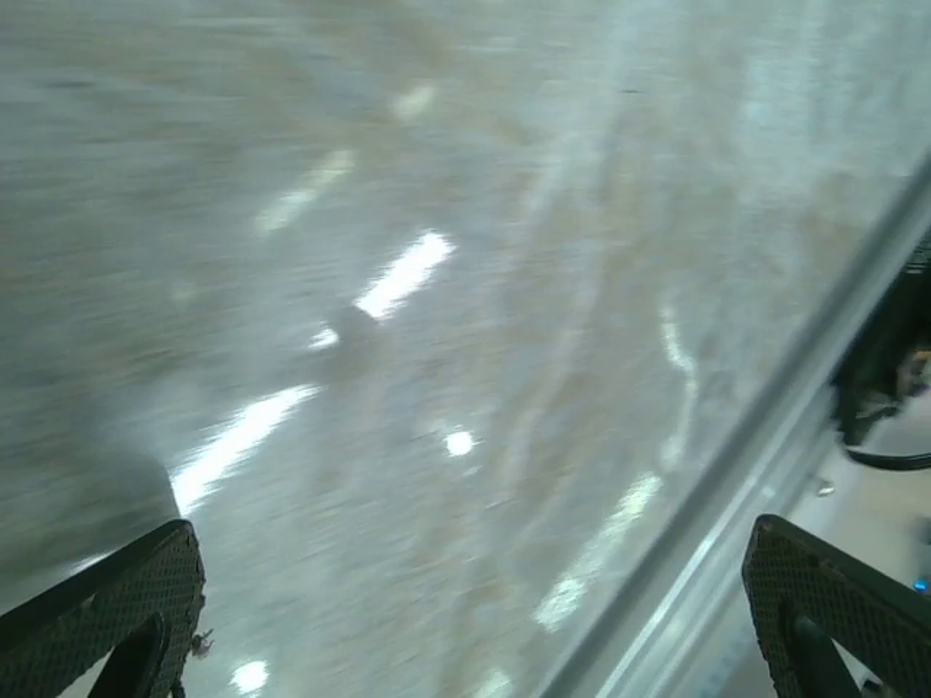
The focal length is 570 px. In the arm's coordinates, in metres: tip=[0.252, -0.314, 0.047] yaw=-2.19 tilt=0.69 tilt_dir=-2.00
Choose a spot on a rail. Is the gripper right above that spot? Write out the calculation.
Rail: pixel (728, 553)
Going straight down, the gripper lands at: (361, 461)
Error right in the picture ≈ 0.170 m
Error up in the picture ≈ -0.107 m
Picture right, in the arm's axes = (cos(yaw), sin(yaw)) = (cos(-2.19), sin(-2.19)) = (-0.580, -0.814)
Picture up, in the arm's axes = (-sin(yaw), cos(yaw)) = (0.814, -0.580)
Move = error right · picture right + error up · picture up = 0.170 · (-0.580, -0.814) + (-0.107) · (0.814, -0.580) = (-0.186, -0.076) m
New position = tip + move = (0.252, -0.314) + (-0.186, -0.076) = (0.066, -0.390) m
Distance to move = √((-0.186)² + (-0.076)²) = 0.201 m
Lined up (within 0.02 m)? 0.201 ≥ 0.02, so no
